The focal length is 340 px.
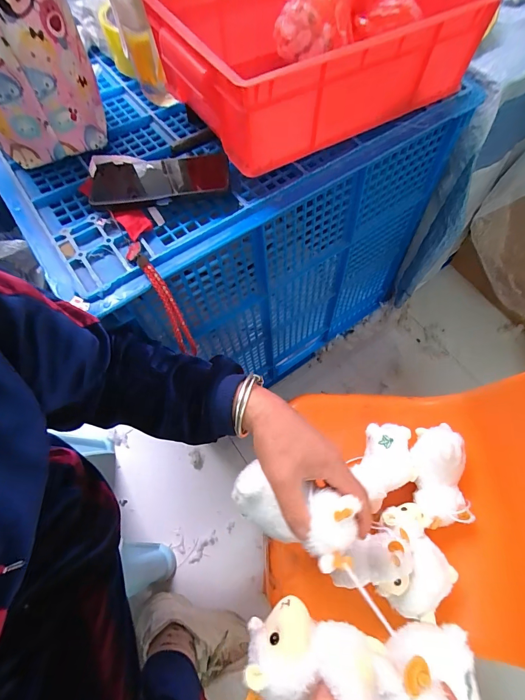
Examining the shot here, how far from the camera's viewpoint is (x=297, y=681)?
0.710 feet

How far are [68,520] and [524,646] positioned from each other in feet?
1.68

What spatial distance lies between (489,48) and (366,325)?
0.56 metres

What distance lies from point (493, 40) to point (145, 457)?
3.352 feet

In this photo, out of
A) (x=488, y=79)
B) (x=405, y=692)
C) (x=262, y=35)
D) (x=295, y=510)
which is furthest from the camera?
(x=488, y=79)

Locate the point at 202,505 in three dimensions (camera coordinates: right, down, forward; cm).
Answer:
(-13.5, 35.8, 75.5)

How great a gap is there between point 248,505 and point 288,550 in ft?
0.54

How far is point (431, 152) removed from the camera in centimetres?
55.5

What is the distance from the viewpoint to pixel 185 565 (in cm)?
69.6

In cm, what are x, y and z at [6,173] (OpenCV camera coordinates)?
(-32.3, -22.1, 45.8)

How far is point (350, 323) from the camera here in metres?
0.89

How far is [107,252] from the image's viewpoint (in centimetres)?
39.9

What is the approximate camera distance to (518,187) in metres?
0.66

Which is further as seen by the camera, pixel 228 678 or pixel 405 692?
pixel 228 678

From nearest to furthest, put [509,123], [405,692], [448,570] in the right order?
[405,692], [448,570], [509,123]

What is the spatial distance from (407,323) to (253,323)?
52.4 cm

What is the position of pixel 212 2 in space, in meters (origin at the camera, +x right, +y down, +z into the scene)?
(-0.058, -0.415, 0.435)

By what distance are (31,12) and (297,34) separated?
29.1 centimetres

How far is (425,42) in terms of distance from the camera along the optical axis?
404 mm

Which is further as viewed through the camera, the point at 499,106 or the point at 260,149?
the point at 499,106

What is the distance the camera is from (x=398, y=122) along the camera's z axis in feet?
1.53

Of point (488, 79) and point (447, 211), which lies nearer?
point (488, 79)

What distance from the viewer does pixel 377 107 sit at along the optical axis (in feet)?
1.48
